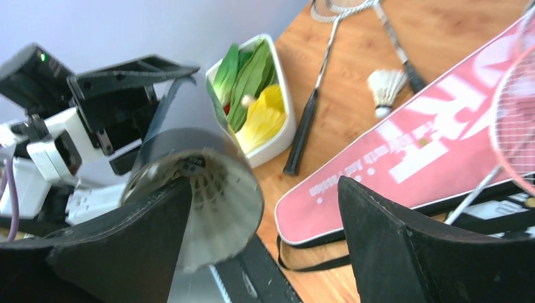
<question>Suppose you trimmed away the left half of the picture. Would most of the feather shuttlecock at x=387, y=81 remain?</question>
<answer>Yes.</answer>
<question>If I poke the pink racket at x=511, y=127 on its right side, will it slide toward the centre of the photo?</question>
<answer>Yes.</answer>
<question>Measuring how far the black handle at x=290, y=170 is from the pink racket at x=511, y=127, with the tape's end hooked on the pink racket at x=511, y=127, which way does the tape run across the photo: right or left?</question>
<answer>Left.</answer>
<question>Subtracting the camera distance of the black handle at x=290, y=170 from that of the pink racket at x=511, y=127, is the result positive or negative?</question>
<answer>Negative.</answer>
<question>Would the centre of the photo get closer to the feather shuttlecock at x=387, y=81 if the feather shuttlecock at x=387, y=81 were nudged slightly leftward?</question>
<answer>Yes.</answer>
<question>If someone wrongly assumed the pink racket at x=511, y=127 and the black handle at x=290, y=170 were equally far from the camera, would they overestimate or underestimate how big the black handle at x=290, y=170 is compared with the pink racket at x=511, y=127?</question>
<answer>Underestimate.</answer>
